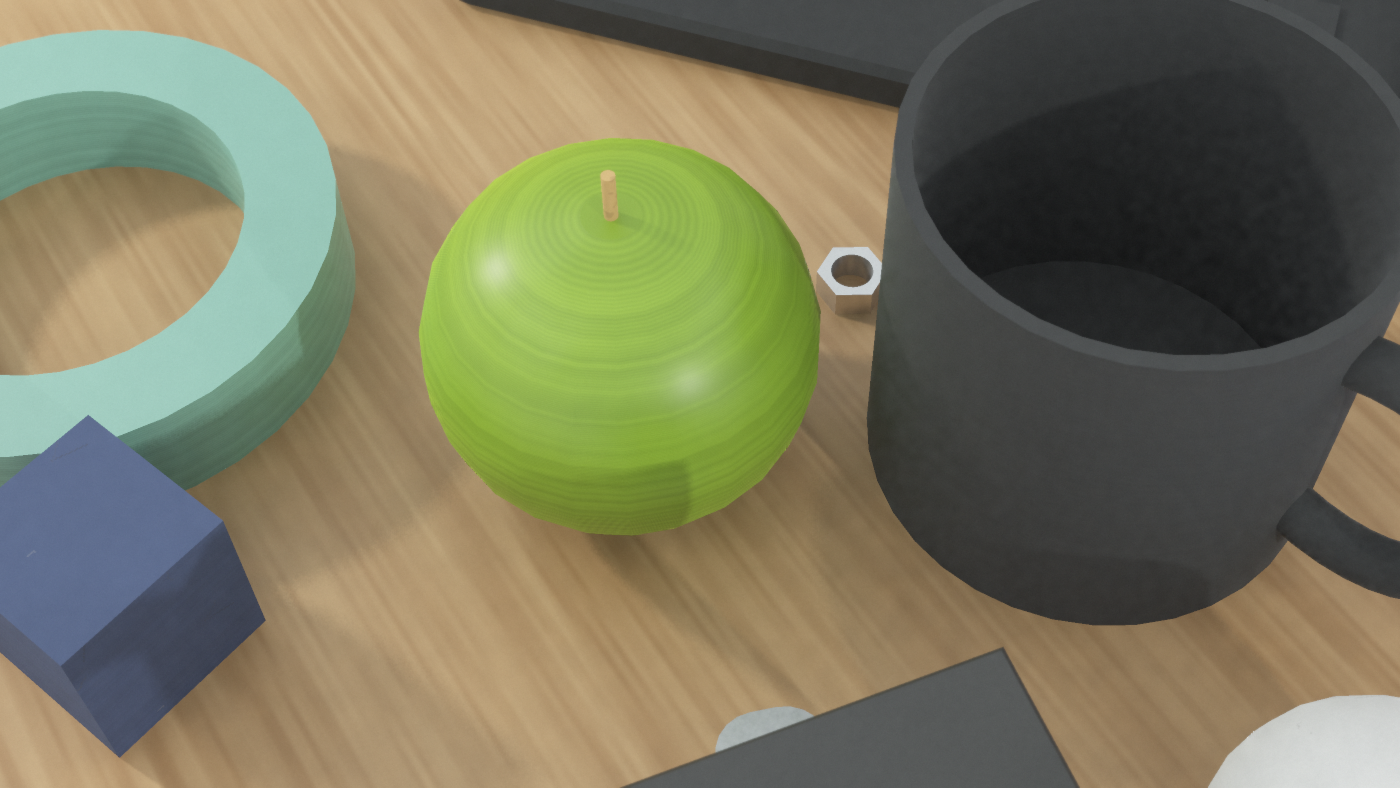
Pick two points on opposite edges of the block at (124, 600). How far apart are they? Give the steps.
Real size ≈ 5.0 cm
Edge pixels: (10, 479), (200, 681)
Apparent size = √((200 - 10)² + (681 - 479)²) = 277 px
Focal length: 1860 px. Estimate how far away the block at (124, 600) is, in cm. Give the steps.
Depth = focal length × real size / apparent size = 1860 × 5.0 / 277 = 33.6 cm
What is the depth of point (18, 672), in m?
0.35
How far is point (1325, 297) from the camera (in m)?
0.35
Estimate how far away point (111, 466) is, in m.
0.33
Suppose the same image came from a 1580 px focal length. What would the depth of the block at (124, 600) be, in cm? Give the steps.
Depth = focal length × real size / apparent size = 1580 × 5.0 / 277 = 28.5 cm
